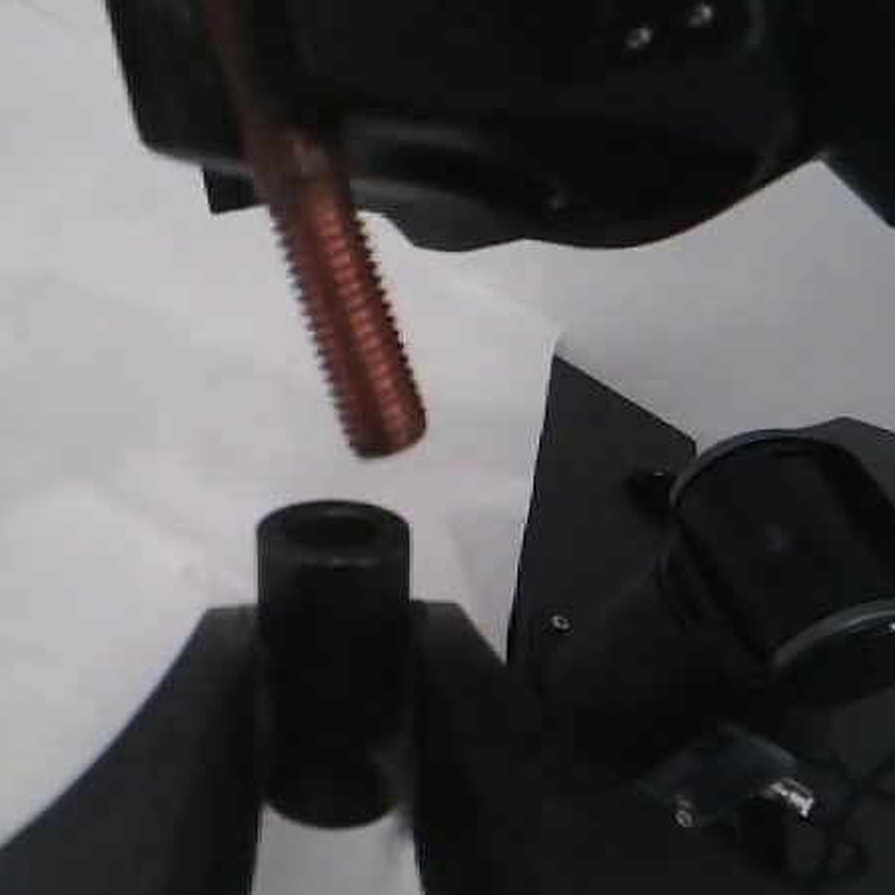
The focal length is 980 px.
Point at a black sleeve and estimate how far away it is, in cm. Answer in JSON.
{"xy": [334, 636], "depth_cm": 10.3}
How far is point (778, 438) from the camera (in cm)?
41.7
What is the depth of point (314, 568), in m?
0.102
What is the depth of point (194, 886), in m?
0.067
